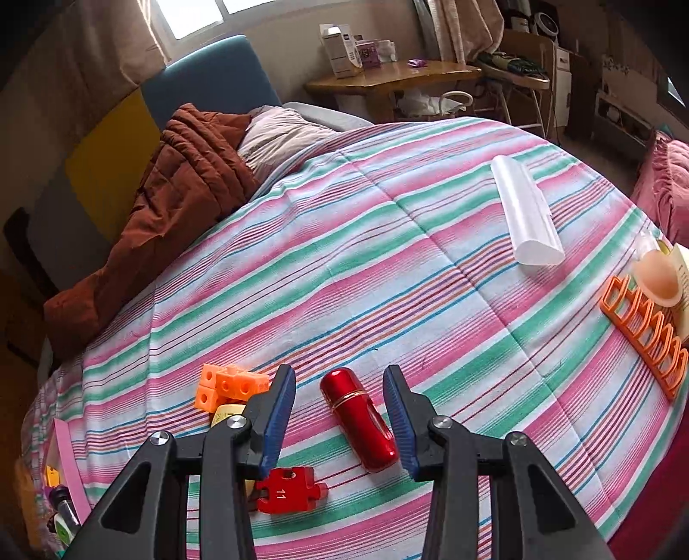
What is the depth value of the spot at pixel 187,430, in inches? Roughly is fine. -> It's roughly 7in from the lens.
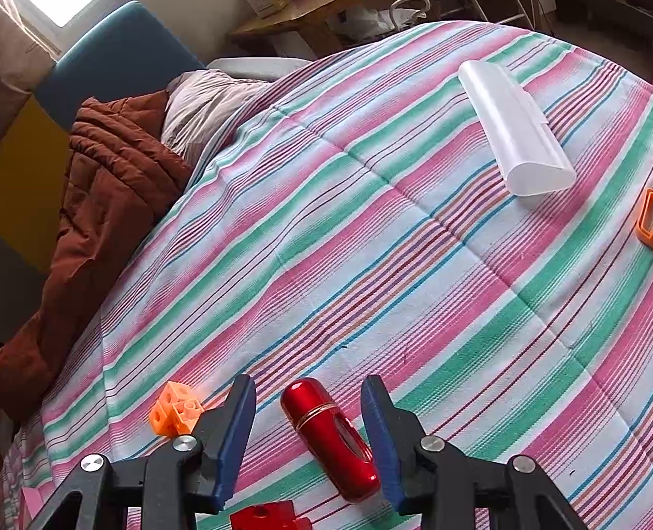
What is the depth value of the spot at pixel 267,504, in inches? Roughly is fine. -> It's roughly 5in from the lens.
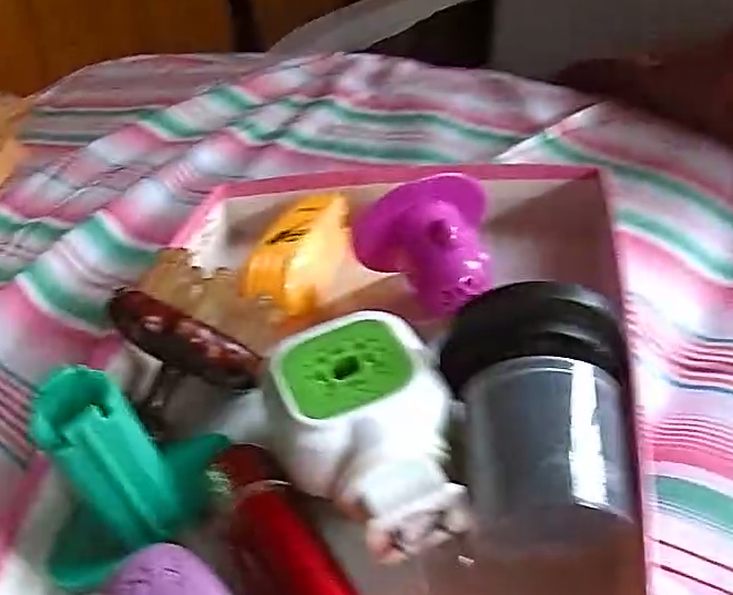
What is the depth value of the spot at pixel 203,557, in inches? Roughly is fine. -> It's roughly 8in from the lens.
